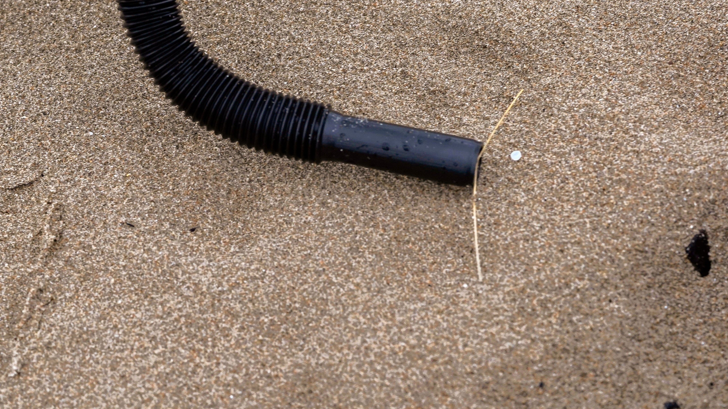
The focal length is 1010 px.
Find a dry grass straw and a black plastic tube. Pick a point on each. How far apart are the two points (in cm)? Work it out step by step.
Dry grass straw: pixel (475, 184), depth ≈ 47.9 cm
Black plastic tube: pixel (244, 97), depth ≈ 47.7 cm
Gap across the image ≈ 11.7 cm
Depth gap = 47.9 − 47.7 = 0.2 cm
Straight-line distance = √(gap across the image² + depth gap²) = √(11.7² + 0.2²) = 11.7 cm
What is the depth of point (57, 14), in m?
0.552
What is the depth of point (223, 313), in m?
0.461
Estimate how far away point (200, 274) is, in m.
0.470
